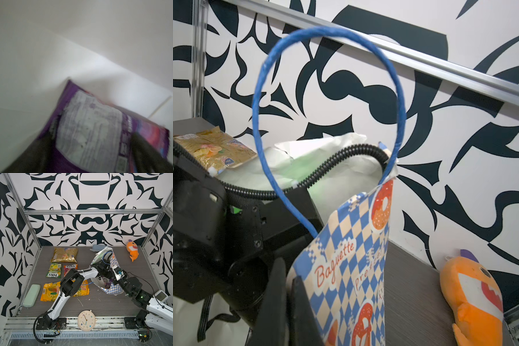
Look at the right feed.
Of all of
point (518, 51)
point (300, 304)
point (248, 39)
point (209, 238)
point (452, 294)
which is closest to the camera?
point (300, 304)

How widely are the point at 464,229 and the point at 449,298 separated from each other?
0.565ft

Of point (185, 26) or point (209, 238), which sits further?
point (185, 26)

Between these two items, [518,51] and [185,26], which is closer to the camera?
[518,51]

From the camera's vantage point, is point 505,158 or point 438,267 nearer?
point 505,158

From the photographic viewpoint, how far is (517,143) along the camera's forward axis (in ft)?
1.683

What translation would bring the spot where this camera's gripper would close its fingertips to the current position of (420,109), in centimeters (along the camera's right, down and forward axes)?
(19.3, -19.4, 44.1)

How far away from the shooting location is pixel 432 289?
1.755ft

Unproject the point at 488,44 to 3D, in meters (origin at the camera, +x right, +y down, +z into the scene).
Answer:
(0.265, -0.235, 0.464)

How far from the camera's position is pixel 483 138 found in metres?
0.524

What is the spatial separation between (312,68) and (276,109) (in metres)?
0.177

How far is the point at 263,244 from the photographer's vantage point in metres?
0.127

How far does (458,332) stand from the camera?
1.388 feet

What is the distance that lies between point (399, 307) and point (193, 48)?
0.927 m

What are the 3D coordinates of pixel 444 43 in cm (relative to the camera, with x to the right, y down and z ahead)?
(19.6, -25.6, 47.7)

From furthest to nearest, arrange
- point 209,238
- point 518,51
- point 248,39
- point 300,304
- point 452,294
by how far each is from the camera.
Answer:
1. point 248,39
2. point 452,294
3. point 518,51
4. point 209,238
5. point 300,304

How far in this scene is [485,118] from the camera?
0.510 m

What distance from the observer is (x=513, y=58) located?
46.5 centimetres

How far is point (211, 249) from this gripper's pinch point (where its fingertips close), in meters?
0.062

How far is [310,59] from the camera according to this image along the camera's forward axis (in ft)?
1.821

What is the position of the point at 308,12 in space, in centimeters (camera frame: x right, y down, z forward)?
(-10.5, -40.3, 51.5)

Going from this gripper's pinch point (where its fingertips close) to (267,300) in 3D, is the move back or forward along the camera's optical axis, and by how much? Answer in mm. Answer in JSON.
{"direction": "back", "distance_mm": 28}

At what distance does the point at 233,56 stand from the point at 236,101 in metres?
0.141

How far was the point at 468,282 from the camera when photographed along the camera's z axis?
49.2cm

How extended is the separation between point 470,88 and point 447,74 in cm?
5.3

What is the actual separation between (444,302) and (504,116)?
40.3 cm

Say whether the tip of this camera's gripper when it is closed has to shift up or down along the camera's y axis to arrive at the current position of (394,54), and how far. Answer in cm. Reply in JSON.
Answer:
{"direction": "up", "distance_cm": 30.3}
